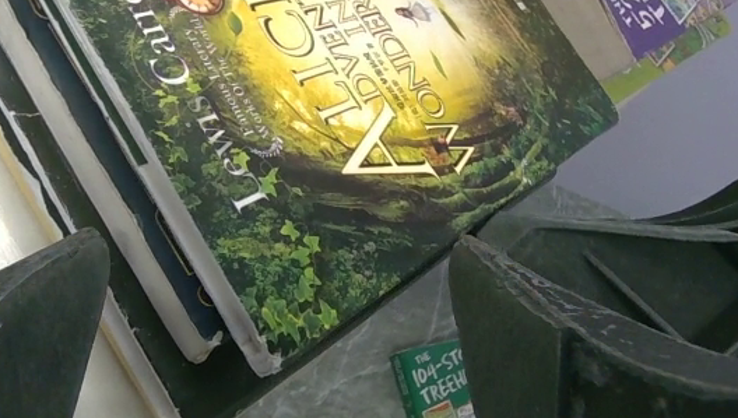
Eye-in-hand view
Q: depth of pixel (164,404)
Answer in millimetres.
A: The distance between the lens and pixel (164,404) is 166 mm.
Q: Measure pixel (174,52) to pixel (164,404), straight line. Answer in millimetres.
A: Taking depth into account, pixel (174,52) and pixel (164,404) are 99 mm apart.
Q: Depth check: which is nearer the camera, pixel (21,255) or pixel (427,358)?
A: Between pixel (21,255) and pixel (427,358), the one more in the foreground is pixel (21,255).
